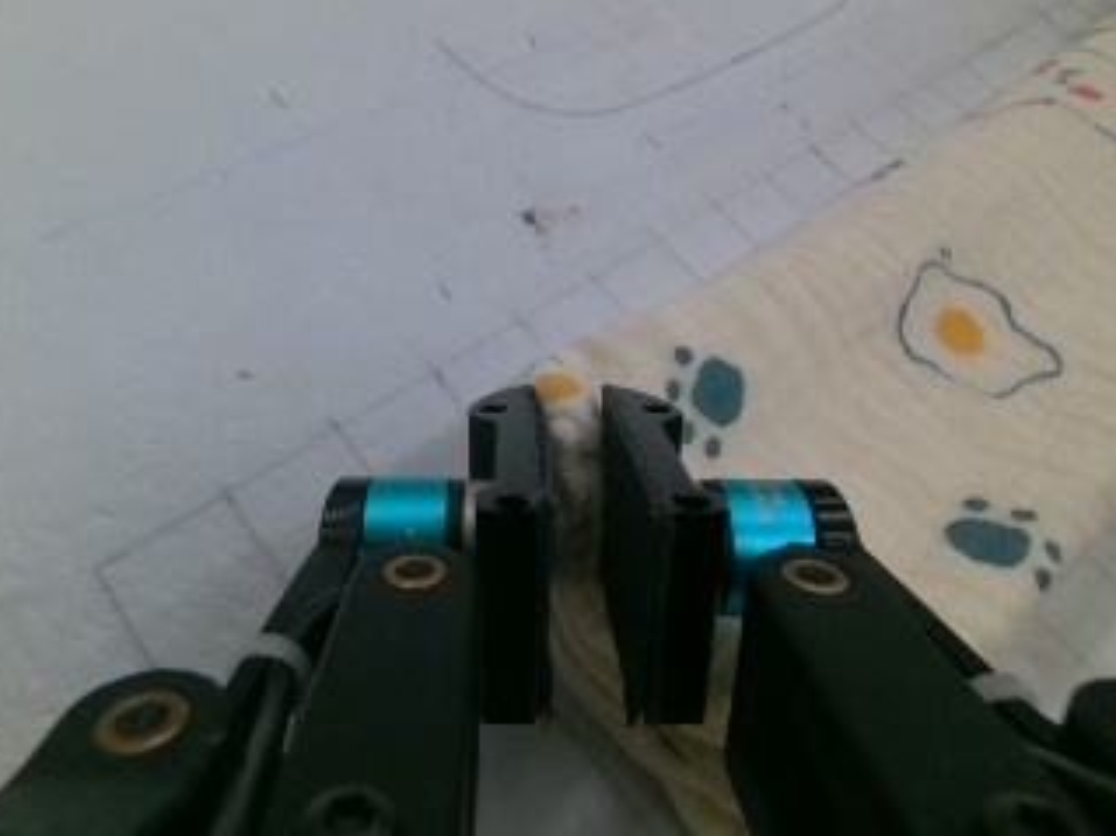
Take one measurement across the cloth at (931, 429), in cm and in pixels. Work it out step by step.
Actual size ≈ 7.5 cm
Edges: (807, 226), (1037, 602)
Size in the image = √((1037 − 807)² + (602 − 226)²) = 441 px
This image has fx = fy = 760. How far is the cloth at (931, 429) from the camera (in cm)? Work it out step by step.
Depth = focal length × actual size / size in the image = 760 × 7.5 / 441 = 12.9 cm
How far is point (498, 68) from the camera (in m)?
0.176
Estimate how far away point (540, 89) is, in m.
0.175
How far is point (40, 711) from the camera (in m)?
0.095
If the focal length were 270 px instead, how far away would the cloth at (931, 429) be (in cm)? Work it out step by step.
Depth = focal length × actual size / size in the image = 270 × 7.5 / 441 = 4.6 cm
